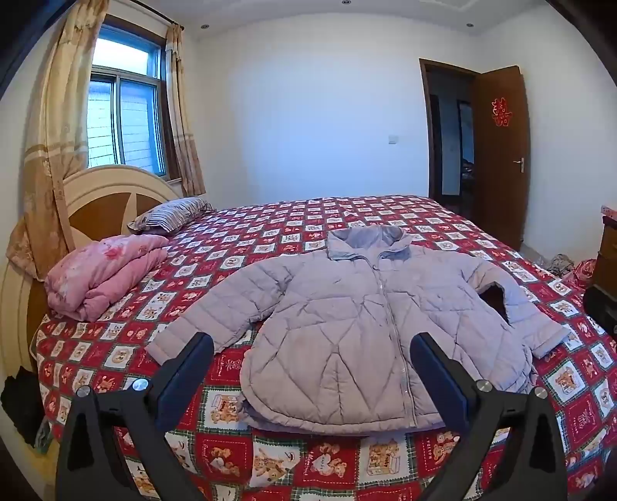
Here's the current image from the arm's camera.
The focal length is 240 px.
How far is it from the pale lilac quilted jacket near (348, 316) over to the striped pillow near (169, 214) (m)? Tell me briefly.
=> 1.29 m or so.
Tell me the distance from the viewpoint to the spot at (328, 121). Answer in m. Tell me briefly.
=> Roughly 2.11 m from the viewpoint.
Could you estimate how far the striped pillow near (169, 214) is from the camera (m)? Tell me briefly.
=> 1.23 m.
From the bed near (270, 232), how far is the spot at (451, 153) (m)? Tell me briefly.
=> It comes to 4.24 m.
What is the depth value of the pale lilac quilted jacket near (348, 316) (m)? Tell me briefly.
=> It's 0.43 m away.
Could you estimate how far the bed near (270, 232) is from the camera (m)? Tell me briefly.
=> The bed near (270, 232) sits about 1.08 m away.
